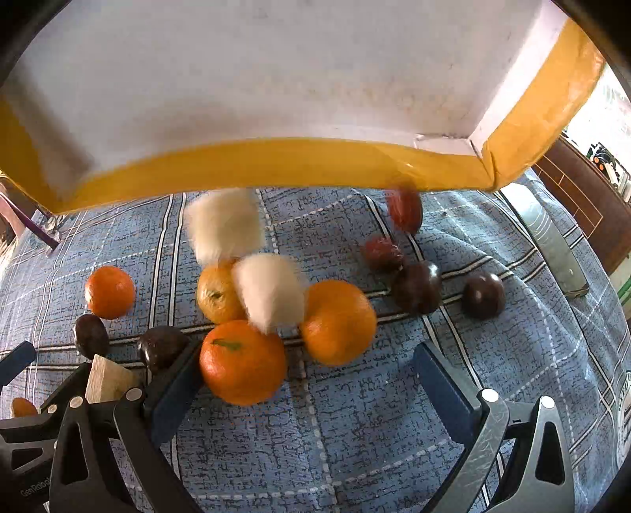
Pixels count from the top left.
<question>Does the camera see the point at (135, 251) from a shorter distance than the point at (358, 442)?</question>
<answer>no</answer>
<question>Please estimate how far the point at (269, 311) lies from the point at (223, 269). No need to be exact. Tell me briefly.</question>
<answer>Best guess: 4 cm.</answer>
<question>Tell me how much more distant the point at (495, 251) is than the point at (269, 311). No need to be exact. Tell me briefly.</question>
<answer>Approximately 6 cm.</answer>
